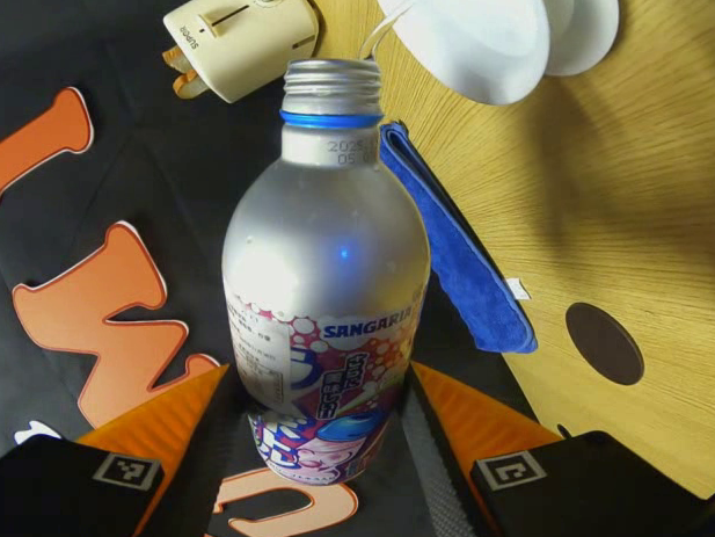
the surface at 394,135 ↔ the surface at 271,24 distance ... 185 mm
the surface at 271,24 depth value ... 291 mm
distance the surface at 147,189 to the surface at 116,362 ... 303 mm
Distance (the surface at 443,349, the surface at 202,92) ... 564 mm
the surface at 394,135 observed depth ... 348 mm
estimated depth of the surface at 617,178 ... 138 mm
